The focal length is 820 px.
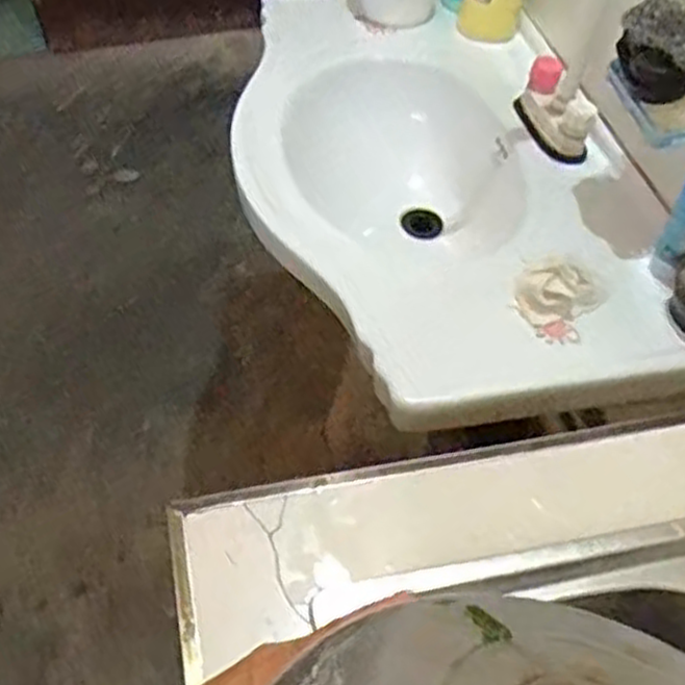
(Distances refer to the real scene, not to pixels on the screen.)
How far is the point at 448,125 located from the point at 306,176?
21.7 centimetres

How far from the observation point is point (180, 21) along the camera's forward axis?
7.976 ft

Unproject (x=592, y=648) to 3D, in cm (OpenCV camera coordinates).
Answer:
(11.2, 13.7, 36.9)

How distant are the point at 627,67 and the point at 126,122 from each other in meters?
1.730

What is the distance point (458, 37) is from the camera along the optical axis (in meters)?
1.209

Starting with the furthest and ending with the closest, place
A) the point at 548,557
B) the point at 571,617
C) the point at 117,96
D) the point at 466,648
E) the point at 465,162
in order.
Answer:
the point at 117,96, the point at 465,162, the point at 548,557, the point at 571,617, the point at 466,648

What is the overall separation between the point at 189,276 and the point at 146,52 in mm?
969

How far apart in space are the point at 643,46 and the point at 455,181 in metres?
0.360

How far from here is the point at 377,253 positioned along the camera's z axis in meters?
1.081

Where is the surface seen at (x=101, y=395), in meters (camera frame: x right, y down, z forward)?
(-0.514, 0.112, 1.750)

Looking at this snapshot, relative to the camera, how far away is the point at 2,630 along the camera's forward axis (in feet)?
4.391

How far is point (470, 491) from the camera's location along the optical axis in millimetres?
692

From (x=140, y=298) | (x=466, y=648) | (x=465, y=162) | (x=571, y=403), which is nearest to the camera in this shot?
(x=466, y=648)

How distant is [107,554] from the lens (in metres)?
1.421

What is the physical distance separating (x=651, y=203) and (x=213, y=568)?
721mm

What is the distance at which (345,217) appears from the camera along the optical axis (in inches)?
42.70

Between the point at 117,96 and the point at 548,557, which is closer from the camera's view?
the point at 548,557

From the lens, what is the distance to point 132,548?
1421 millimetres

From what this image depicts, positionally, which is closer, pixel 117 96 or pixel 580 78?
pixel 580 78

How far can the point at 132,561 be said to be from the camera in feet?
4.620

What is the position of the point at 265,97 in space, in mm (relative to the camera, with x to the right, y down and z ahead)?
(-102, -328, 1090)

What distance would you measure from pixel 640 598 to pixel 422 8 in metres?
0.911

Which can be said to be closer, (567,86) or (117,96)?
(567,86)
